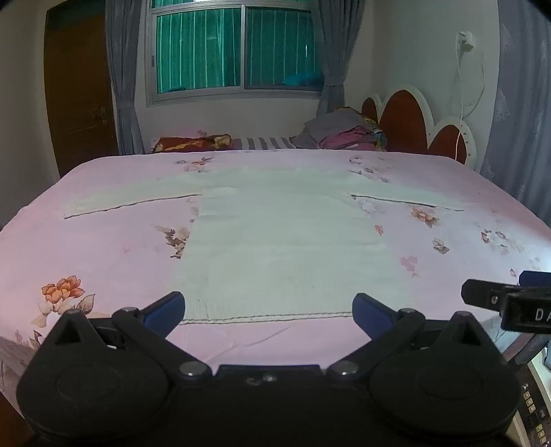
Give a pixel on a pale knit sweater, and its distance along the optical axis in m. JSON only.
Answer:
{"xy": [276, 241], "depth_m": 0.459}

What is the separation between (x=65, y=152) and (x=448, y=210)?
299.1 cm

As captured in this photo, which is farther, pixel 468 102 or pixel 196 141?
pixel 196 141

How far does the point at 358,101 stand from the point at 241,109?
1.095m

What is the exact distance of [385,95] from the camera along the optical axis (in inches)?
72.09

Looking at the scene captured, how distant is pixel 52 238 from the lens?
0.430 m

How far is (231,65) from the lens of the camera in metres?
1.959

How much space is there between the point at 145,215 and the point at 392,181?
2.307ft

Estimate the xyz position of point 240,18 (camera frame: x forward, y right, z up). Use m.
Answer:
(1.727, -0.295, 1.827)

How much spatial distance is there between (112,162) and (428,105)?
1.762 m

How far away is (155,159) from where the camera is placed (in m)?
0.843

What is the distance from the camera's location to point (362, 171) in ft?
2.649

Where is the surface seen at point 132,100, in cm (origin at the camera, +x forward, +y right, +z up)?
(181.8, -123.4, 108.9)

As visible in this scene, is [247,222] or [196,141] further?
[196,141]

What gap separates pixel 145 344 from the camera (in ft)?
0.216

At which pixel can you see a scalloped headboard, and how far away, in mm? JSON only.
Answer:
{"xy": [413, 120], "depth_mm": 1478}

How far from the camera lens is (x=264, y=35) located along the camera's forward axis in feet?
6.069

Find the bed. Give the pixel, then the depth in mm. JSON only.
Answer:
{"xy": [103, 248], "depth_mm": 418}

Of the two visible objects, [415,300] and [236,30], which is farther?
[236,30]

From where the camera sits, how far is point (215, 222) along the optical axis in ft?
1.654
